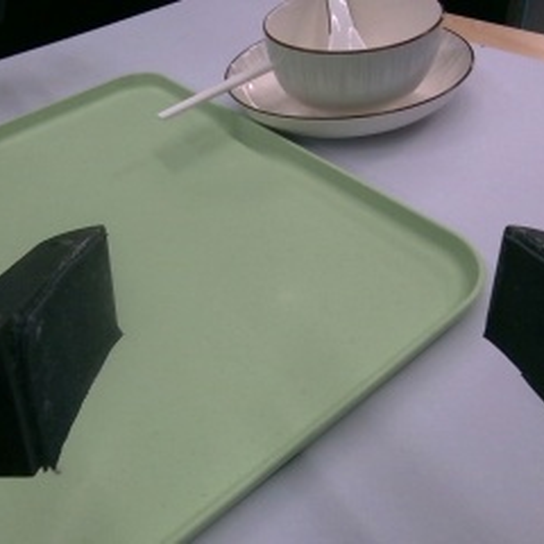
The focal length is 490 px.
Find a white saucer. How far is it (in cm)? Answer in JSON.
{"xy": [318, 125], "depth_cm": 31.5}
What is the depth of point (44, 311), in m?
0.074
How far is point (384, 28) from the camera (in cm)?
34.6
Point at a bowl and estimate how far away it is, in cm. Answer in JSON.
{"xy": [334, 78], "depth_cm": 29.5}
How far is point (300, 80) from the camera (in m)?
0.308
